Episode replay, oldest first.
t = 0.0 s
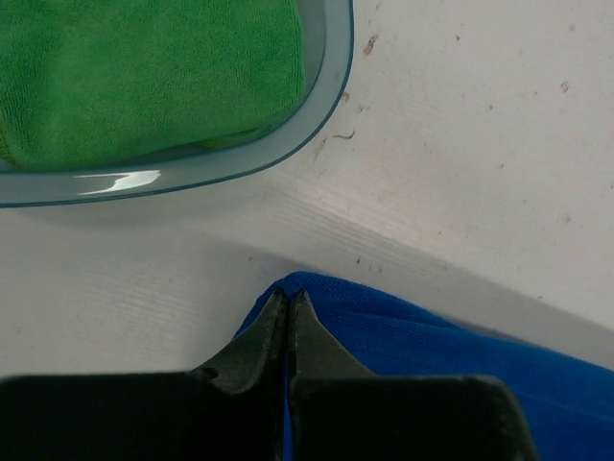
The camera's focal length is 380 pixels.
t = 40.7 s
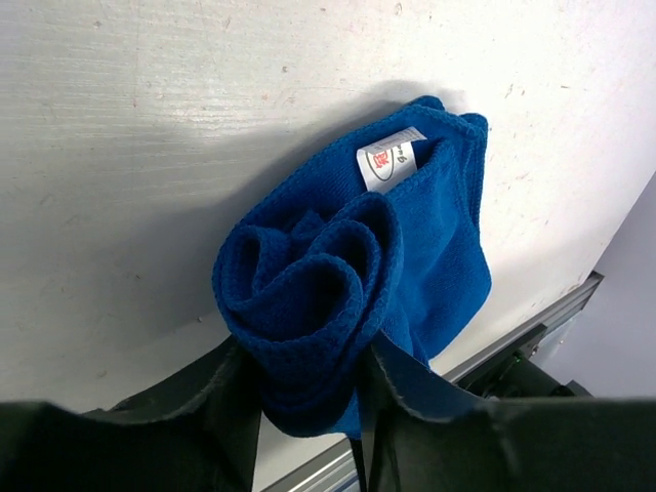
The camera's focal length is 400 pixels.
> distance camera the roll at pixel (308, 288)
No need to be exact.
roughly 111mm
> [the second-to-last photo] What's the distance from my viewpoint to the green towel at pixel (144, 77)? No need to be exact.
roughly 174mm
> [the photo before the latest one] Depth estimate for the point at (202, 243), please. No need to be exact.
roughly 255mm
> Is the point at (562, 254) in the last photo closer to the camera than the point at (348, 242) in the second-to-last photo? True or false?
false
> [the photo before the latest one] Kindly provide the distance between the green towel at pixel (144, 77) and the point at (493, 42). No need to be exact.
roughly 251mm
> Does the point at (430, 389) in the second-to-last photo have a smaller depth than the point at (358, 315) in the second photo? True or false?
true
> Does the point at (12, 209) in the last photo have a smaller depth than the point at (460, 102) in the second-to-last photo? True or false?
true
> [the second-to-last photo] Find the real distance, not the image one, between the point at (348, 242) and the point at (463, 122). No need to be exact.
roughly 126mm
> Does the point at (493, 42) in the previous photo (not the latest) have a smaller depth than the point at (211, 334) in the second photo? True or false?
false
